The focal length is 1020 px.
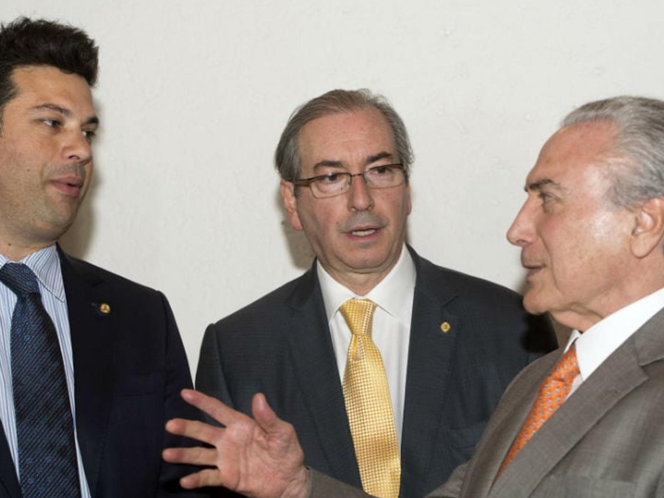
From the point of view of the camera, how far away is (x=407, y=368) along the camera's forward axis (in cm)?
249

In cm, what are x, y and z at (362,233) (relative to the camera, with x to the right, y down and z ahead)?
(7, -4, 253)

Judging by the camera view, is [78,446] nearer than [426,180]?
Yes

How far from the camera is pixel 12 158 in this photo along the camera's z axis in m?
2.40

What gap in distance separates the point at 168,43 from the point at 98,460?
148cm

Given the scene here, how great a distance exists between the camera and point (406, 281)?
260 centimetres

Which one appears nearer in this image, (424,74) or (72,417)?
(72,417)

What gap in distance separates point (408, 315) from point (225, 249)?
2.74 feet

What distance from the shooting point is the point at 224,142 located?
3.19 metres

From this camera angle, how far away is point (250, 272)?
319 centimetres

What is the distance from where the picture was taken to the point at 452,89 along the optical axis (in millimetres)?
2916

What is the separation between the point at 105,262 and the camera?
11.0 feet

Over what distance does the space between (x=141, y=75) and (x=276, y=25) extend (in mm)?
490

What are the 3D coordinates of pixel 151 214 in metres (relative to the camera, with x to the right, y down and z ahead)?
(-0.58, -0.11, 3.30)

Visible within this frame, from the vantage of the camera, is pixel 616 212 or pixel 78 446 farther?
pixel 78 446

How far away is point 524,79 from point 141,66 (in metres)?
1.24

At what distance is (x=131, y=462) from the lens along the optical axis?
2391mm

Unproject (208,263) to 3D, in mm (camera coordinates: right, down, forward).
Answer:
(-389, 45, 3229)

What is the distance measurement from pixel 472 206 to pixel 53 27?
48.7 inches

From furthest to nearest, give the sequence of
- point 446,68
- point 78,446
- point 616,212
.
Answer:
point 446,68 > point 78,446 > point 616,212

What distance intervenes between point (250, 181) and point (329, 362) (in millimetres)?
872

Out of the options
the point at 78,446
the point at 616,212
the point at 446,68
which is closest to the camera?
the point at 616,212

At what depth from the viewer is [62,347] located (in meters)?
2.41
